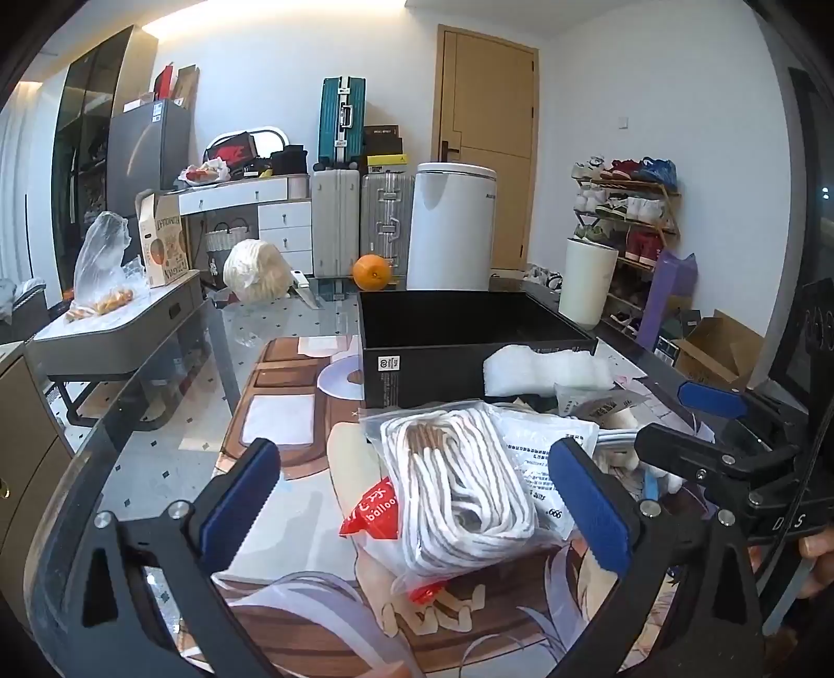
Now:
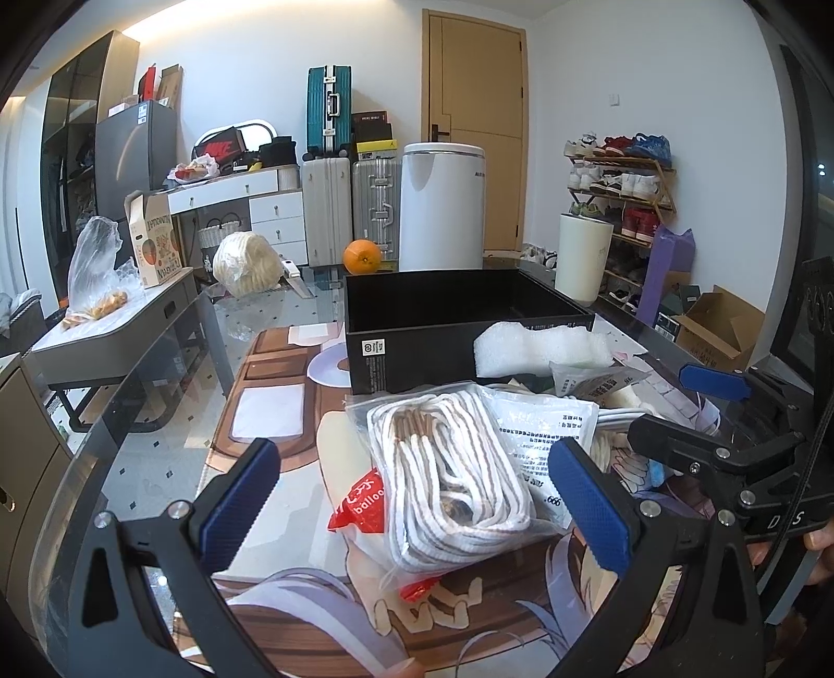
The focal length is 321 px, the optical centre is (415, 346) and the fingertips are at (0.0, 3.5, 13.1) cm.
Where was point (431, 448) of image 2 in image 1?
[443, 461]
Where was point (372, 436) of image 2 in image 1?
[386, 447]
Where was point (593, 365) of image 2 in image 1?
[595, 388]
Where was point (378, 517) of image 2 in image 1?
[389, 524]
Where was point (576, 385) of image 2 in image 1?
[578, 406]
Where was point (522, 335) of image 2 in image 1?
[530, 358]
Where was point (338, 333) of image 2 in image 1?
[347, 346]
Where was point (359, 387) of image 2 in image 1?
[372, 400]
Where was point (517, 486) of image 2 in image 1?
[523, 498]
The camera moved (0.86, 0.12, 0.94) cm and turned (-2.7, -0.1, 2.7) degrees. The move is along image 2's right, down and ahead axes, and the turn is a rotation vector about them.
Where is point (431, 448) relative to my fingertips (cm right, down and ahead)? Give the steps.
Same point in image 1: (443, 461)
Lens distortion: small
With the camera's turn undone = (443, 461) rotated by (2.7, 0.1, -2.7) degrees = (448, 443)
Disparity in x = 448 - 431 = 17 px
Pixels from centre = 448 - 415 = 33 px
Depth = (focal length * move right - pixels from centre * move ahead) / disparity = (321 * 0.86 - 33 * 0.94) / 17 = (276.06 - 31.02) / 17 = 245.04 / 17 = 14.4 cm
Right of the camera = (x - centre x) * depth / focal length = (431 - 415) * 14.4 / 321 = 0.7 cm
Down from the camera = (y - centre y) * depth / focal length = (448 - 346) * 14.4 / 321 = 4.6 cm
Offset = (right, down, depth) - fingertips = (0.7, 4.6, 14.4) - (0.0, 3.5, 13.1) = (0.7, 1.1, 1.3) cm
Between the fingers? maybe
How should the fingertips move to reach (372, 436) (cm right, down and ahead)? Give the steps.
Same point in image 1: (386, 447)
Lens distortion: small
With the camera's turn undone = (386, 447) rotated by (2.7, 0.1, -2.7) degrees = (391, 432)
Disparity in x = 391 - 372 = 19 px
Pixels from centre = 391 - 415 = -24 px
Depth = (focal length * move right - pixels from centre * move ahead) / disparity = (321 * 0.86 - (-24) * 0.94) / 19 = (276.06 - (-22.56)) / 19 = 298.62 / 19 = 15.7 cm
Right of the camera = (x - centre x) * depth / focal length = (372 - 415) * 15.7 / 321 = -2.1 cm
Down from the camera = (y - centre y) * depth / focal length = (436 - 346) * 15.7 / 321 = 4.4 cm
Offset = (right, down, depth) - fingertips = (-2.1, 4.4, 15.7) - (0.0, 3.5, 13.1) = (-2.1, 0.9, 2.6) cm
Between the fingers? no
